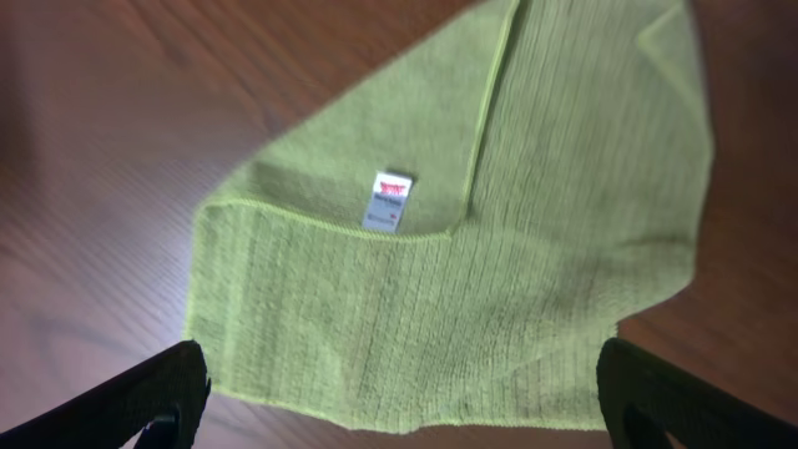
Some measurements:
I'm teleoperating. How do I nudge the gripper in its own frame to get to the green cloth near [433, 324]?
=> 2.4 cm right, 9.9 cm down, 14.1 cm forward
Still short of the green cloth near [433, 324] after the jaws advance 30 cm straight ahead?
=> no
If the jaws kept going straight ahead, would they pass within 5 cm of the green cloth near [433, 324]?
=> no
